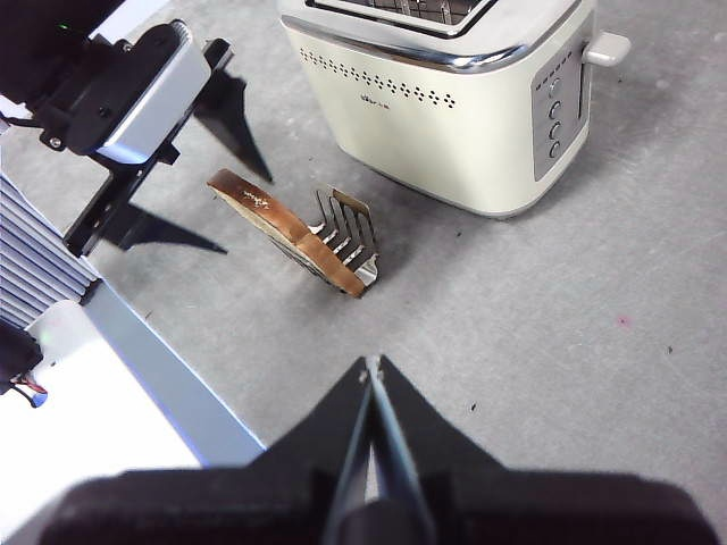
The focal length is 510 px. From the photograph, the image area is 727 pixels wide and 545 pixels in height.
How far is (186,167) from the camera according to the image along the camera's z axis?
0.649m

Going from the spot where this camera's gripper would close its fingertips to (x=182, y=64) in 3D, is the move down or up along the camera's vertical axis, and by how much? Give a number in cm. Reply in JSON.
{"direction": "up", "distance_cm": 13.6}

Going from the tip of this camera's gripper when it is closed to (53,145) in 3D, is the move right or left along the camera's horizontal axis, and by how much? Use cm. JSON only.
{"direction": "left", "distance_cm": 17.0}

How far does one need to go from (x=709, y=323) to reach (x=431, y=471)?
0.382 m

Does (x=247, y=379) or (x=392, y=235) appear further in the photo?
(x=392, y=235)

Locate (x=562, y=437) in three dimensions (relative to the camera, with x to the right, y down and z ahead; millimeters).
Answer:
(134, 118, 363)

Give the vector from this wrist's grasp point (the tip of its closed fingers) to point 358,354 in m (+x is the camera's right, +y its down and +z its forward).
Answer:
(-0.013, 0.044, 0.321)

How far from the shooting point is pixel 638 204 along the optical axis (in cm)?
44.4

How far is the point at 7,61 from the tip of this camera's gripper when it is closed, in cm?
25.1

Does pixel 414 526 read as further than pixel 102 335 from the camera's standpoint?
No

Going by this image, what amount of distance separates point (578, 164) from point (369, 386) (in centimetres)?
44.1

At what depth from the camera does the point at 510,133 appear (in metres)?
0.375

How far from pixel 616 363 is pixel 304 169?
380 millimetres

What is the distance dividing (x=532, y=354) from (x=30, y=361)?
489 millimetres

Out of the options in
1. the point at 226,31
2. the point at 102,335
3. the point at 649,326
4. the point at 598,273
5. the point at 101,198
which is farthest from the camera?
the point at 226,31

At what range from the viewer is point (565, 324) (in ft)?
1.333

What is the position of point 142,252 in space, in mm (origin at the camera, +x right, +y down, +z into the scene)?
(-263, -21, 588)

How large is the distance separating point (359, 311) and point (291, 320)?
0.067 meters

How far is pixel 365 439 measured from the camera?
10.6 centimetres

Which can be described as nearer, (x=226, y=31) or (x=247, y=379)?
(x=247, y=379)

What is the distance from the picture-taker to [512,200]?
1.439 feet

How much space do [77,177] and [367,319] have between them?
495 mm

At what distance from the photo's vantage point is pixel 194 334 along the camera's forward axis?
0.504m

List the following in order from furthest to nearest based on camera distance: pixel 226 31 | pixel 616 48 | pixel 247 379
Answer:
pixel 226 31, pixel 247 379, pixel 616 48

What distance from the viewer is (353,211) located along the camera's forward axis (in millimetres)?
484

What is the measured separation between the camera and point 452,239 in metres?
0.480

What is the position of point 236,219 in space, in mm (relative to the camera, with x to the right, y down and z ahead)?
(-152, -57, 575)
